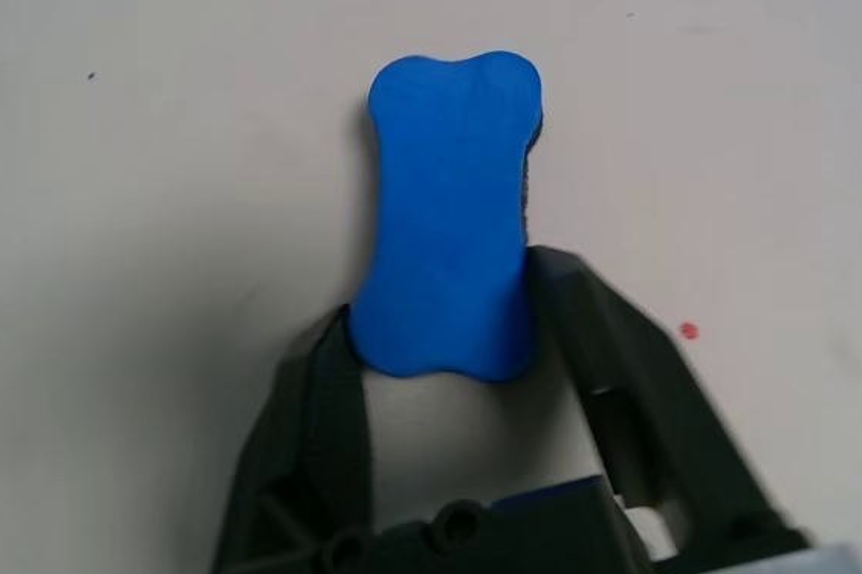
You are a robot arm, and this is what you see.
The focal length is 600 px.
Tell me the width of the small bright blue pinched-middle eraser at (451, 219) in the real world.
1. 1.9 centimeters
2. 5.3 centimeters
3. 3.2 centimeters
3. 3.2 centimeters
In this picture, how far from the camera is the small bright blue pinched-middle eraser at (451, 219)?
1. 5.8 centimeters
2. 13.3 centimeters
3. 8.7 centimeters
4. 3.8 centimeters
2. 13.3 centimeters
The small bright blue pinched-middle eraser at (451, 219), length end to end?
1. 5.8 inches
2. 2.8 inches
2. 2.8 inches
